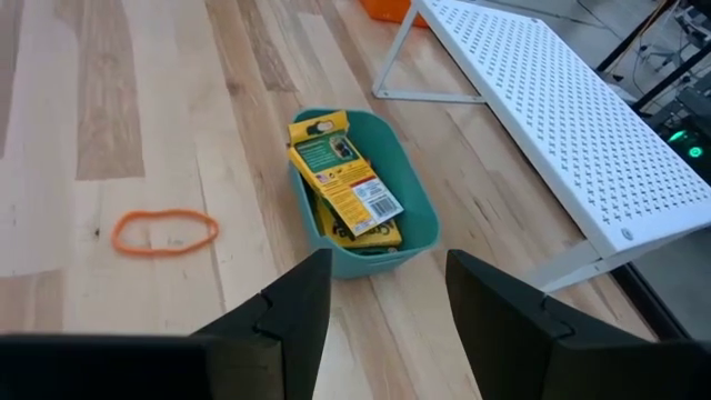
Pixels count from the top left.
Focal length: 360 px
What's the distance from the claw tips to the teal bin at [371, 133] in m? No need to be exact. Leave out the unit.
0.27
